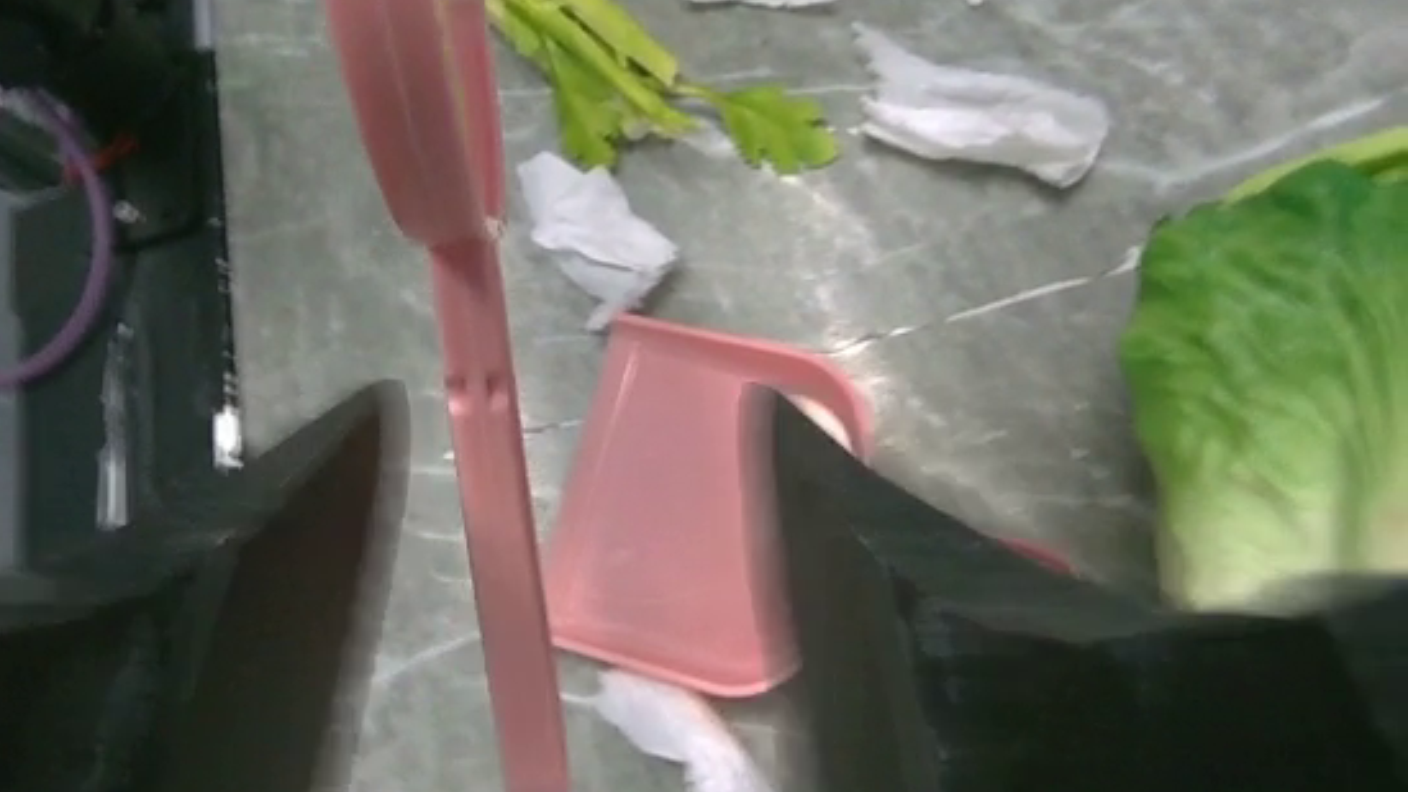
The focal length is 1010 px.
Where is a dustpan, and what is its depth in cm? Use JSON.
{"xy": [665, 575], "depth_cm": 42.0}
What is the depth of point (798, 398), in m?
0.434
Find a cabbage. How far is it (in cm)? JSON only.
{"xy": [1268, 329], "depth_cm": 26.2}
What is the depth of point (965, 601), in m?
0.074
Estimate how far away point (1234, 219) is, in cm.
28.5
